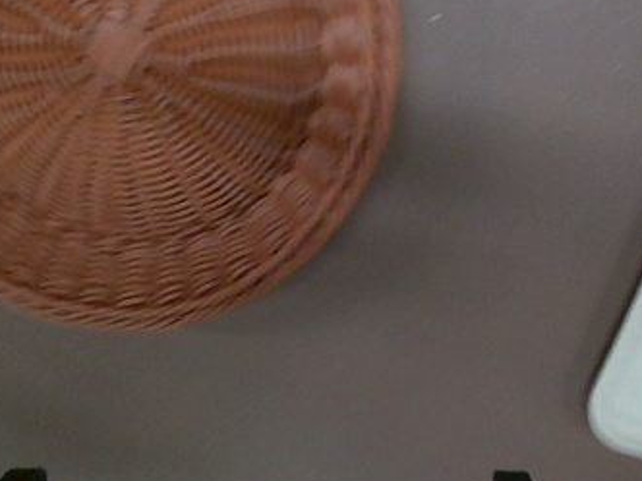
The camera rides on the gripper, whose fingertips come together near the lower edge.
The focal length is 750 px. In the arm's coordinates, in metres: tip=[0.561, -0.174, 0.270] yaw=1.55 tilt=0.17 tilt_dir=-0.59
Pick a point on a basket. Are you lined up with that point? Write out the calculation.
Basket: at (105, 37)
Where the gripper would land: (346, 205)
Error right in the picture ≈ -0.130 m
Error up in the picture ≈ 0.083 m
Picture right, in the arm's axes = (cos(yaw), sin(yaw)) = (cos(1.55), sin(1.55)) = (0.021, 1.000)
Picture up, in the arm's axes = (-sin(yaw), cos(yaw)) = (-1.000, 0.021)
Move = error right · picture right + error up · picture up = -0.130 · (0.021, 1.000) + 0.083 · (-1.000, 0.021) = (-0.086, -0.128) m
Goal = tip + move = (0.561, -0.174) + (-0.086, -0.128) = (0.475, -0.302) m
Length of the move = √((-0.086)² + (-0.128)²) = 0.154 m
Lined up (within 0.02 m)? 0.154 ≥ 0.02, so no
